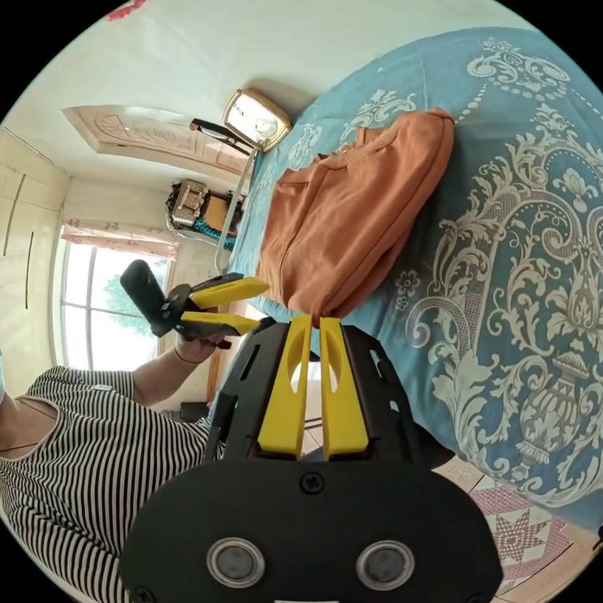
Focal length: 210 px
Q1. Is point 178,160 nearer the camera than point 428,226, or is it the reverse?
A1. point 428,226

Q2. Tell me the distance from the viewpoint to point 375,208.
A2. 35.8 cm

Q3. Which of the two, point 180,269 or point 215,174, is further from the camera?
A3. point 180,269

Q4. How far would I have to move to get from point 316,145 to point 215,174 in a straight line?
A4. 247.4 cm

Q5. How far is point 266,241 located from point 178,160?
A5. 271.9 cm

